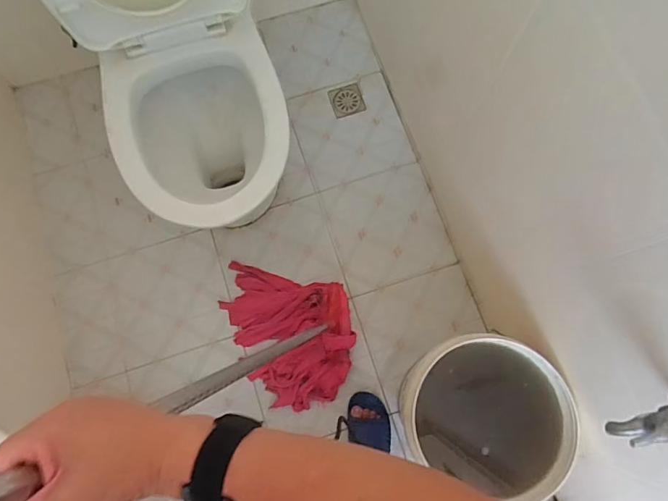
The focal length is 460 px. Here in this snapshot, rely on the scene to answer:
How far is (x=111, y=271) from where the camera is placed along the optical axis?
122.7cm

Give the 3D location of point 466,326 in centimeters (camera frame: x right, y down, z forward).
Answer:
(33.9, 19.6, 119.1)

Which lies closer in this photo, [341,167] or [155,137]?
[155,137]

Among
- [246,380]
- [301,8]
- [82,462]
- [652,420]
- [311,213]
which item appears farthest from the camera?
[301,8]

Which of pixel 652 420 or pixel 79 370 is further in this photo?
pixel 79 370

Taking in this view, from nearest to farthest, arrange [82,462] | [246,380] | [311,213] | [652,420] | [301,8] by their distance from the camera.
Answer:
[82,462], [652,420], [246,380], [311,213], [301,8]

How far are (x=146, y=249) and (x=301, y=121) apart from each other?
1.835 feet

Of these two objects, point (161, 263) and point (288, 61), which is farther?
point (288, 61)

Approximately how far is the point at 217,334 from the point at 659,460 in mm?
924

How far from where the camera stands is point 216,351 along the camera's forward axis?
1.17 m

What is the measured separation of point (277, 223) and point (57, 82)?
73.5 centimetres

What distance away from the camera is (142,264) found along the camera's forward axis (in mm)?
1228

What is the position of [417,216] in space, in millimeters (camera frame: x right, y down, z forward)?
(226, -92, 1248)

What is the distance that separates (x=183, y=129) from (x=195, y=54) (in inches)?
6.49

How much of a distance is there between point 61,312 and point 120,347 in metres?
0.18

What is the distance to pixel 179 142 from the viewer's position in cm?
103.0

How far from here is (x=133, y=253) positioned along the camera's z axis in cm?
124.2

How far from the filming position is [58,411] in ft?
0.96

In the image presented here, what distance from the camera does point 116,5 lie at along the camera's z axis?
0.81m

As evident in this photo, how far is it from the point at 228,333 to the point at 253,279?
0.496ft

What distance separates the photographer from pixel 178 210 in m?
0.87

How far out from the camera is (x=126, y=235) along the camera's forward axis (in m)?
1.24

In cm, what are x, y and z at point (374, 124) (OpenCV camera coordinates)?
(11.4, -35.4, 130.7)
